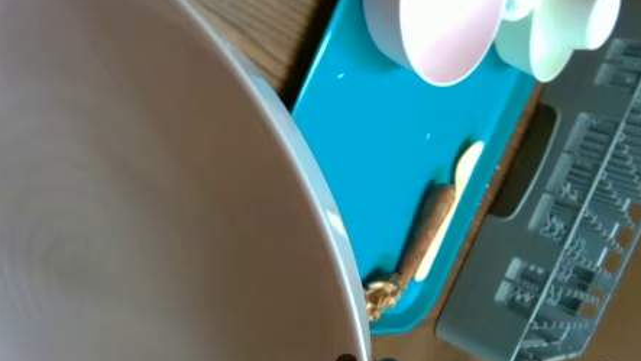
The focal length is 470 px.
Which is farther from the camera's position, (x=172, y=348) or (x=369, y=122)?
(x=369, y=122)

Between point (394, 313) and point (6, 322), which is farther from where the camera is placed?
point (394, 313)

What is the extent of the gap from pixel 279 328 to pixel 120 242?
61mm

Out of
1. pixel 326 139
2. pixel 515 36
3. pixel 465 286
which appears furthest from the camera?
pixel 465 286

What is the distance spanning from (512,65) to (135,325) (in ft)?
1.34

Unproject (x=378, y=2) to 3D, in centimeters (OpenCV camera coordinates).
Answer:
(3.7, -11.0, 29.6)

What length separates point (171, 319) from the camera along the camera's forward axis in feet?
0.48

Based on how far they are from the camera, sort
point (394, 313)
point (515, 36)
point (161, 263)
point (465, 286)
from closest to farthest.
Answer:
point (161, 263)
point (515, 36)
point (394, 313)
point (465, 286)

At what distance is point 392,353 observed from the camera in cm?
52.5

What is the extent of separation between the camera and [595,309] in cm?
87.0

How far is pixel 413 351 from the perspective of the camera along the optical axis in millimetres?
560

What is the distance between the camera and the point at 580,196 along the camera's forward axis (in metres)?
0.52

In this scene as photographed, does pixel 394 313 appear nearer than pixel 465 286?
Yes

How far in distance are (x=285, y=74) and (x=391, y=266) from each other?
23.4 centimetres

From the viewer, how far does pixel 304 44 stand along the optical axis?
30.1 cm

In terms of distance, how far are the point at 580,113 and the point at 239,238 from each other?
53.9cm

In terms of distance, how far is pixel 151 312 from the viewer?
0.15 meters

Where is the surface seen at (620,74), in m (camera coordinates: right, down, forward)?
(0.348, -0.124, 0.521)

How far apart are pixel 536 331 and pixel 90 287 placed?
77.9 cm

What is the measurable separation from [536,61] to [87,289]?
0.40 m

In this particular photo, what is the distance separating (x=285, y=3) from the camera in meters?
0.28

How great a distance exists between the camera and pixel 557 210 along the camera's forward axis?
528 millimetres

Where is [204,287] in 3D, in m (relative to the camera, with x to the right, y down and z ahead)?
(-0.033, 0.031, 0.138)
